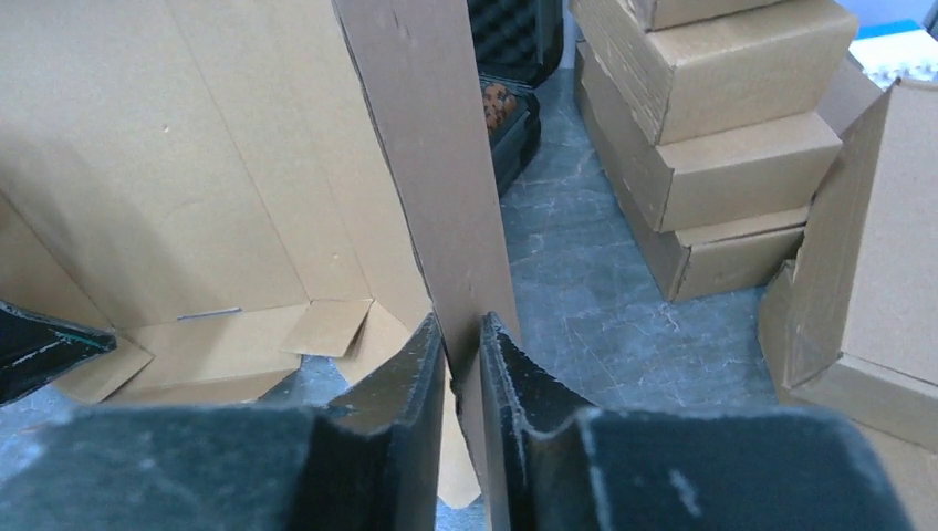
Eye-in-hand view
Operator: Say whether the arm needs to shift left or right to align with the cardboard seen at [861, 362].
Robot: right
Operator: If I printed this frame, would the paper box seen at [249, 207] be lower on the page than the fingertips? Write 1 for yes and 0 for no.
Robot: 0
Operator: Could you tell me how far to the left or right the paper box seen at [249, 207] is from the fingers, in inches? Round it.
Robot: left: 6
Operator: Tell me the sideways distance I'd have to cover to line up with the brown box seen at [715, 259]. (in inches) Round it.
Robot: right: 6
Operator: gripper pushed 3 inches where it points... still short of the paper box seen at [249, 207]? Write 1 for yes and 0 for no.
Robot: 1
